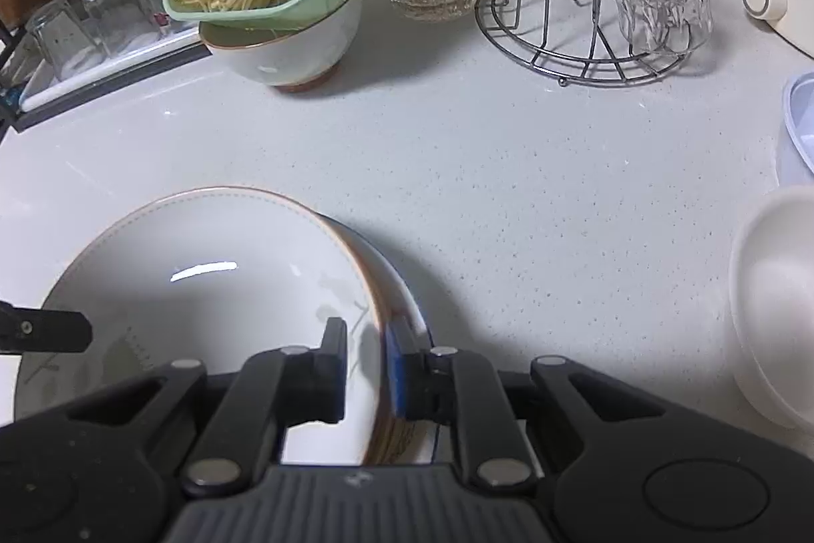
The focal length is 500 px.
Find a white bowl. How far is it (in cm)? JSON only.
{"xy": [291, 61], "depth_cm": 30.1}
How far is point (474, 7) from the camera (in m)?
0.366
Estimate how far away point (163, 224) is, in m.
0.212
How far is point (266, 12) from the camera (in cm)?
25.5
